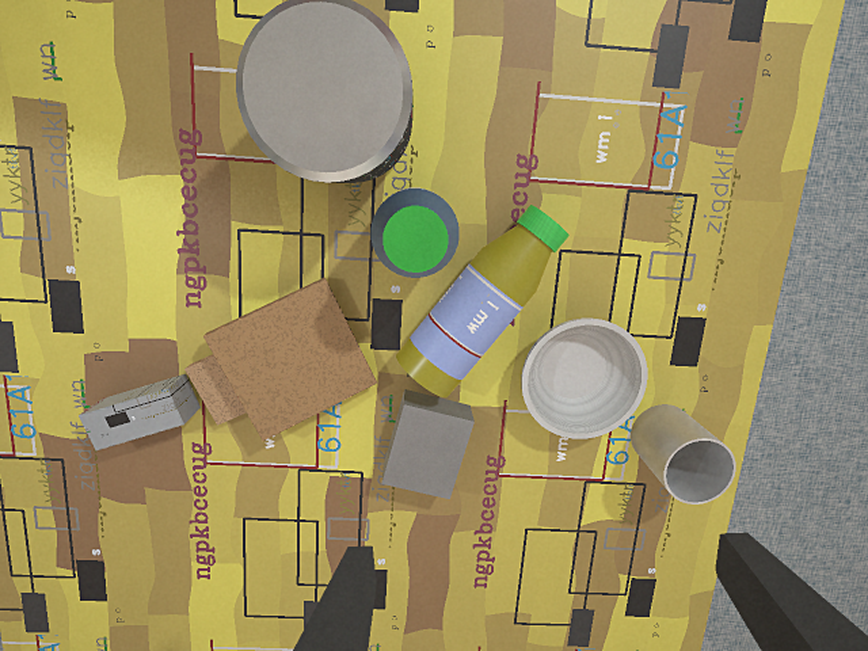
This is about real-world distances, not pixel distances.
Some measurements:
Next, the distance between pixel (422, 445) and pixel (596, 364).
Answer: Approx. 12.9 centimetres.
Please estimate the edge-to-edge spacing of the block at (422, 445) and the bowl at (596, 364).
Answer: Approx. 3.5 centimetres.
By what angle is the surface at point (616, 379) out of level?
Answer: Approx. 44°.
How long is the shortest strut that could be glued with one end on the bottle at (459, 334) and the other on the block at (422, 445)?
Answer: Approx. 1.2 centimetres.
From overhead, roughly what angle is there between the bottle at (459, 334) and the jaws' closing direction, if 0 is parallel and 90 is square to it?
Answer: Approx. 49°.
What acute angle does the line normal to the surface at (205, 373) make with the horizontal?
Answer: Approx. 90°.
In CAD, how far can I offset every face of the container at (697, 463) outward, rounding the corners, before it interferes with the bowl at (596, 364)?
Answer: Approx. 2.1 centimetres.
